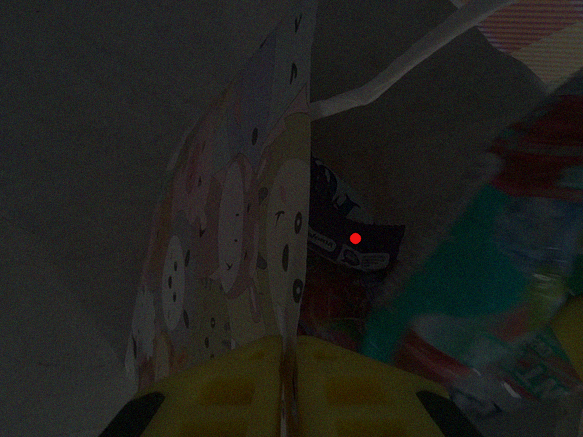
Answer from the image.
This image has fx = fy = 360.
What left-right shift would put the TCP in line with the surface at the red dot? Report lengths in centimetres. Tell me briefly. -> Just about 3.7cm to the right.
